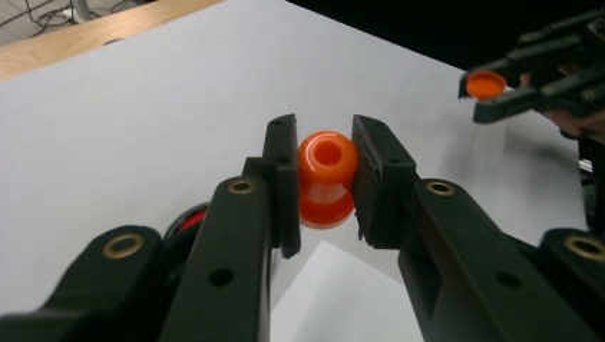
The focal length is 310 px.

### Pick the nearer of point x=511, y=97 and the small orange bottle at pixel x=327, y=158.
The small orange bottle at pixel x=327, y=158.

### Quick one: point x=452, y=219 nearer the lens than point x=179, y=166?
Yes.

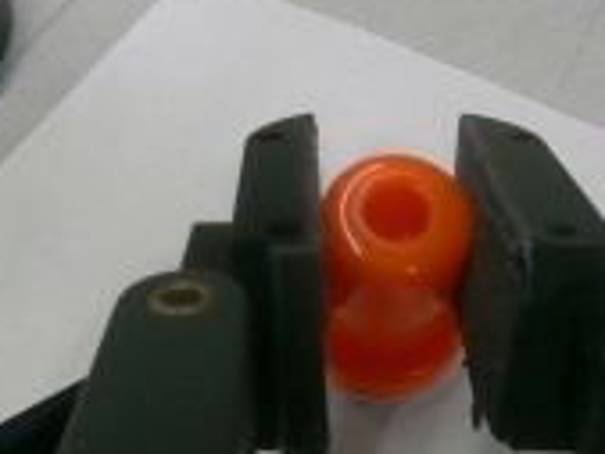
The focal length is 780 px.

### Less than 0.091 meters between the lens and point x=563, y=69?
No.

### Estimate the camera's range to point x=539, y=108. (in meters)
0.138 meters.

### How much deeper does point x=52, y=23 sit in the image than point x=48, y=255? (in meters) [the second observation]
0.026 meters.

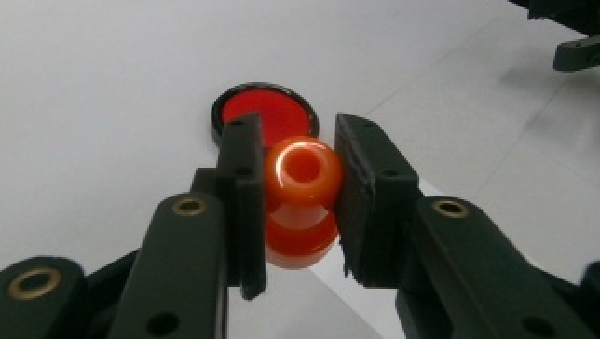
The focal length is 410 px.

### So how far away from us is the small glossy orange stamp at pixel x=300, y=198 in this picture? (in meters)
0.100 meters.

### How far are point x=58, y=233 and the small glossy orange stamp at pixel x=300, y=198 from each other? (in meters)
0.145 meters.

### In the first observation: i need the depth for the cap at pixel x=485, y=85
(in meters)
0.243 meters.

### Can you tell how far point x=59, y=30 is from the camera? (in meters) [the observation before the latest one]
0.150 meters.

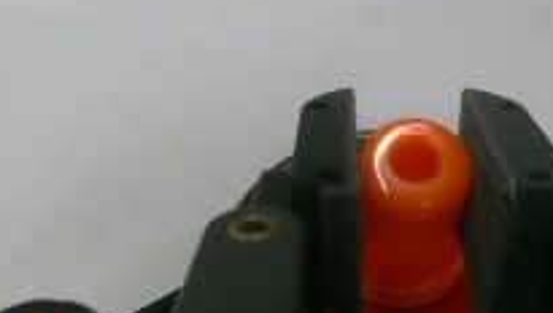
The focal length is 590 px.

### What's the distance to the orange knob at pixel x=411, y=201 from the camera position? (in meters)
0.093 meters.

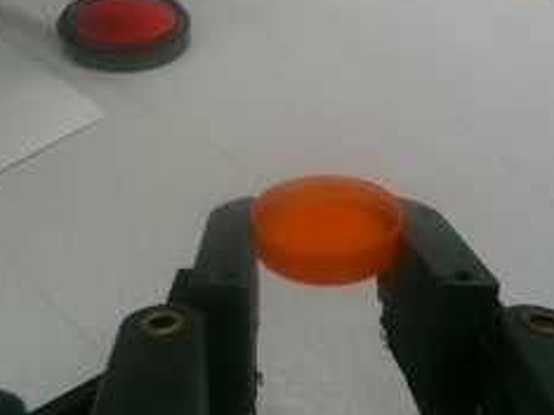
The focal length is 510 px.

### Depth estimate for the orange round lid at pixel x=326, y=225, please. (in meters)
0.102 meters.

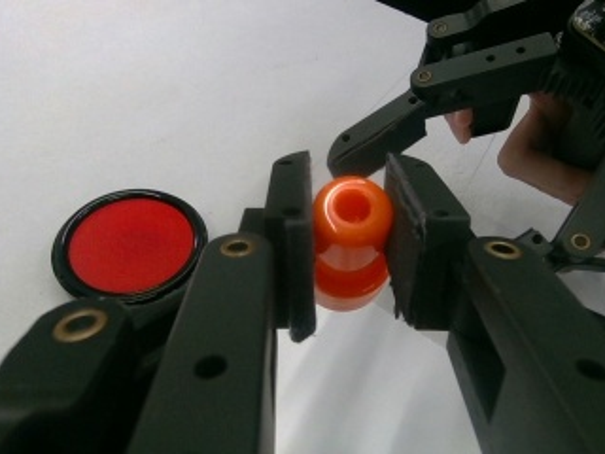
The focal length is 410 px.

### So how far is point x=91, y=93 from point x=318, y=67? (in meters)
0.175 meters.

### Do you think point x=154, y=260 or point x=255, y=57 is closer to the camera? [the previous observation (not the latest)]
Point x=154, y=260.

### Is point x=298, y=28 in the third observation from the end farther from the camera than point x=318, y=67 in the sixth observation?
No.

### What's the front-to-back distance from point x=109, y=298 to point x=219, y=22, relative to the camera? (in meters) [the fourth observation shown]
0.049 meters.

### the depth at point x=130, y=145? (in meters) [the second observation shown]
0.136 meters.

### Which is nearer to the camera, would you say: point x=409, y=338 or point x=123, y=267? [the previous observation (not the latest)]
Point x=409, y=338.

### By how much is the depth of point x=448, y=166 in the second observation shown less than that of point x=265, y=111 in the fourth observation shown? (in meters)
0.024 meters.

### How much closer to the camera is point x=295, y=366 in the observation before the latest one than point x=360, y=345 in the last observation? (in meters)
0.041 meters.

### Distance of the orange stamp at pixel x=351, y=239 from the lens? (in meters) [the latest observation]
0.102 meters.

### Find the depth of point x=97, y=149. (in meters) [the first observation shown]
0.239 meters.

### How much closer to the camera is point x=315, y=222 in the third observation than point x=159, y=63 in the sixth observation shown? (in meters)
0.206 meters.

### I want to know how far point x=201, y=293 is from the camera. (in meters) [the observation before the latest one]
0.073 meters.

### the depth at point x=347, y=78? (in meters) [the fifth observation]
0.267 meters.

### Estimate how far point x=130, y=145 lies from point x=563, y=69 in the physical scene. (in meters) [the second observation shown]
0.079 meters.

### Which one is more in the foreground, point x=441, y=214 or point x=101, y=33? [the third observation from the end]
Point x=441, y=214.

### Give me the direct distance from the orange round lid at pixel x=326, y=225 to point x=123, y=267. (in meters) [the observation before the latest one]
0.098 meters.

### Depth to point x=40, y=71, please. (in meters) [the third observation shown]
0.255 meters.

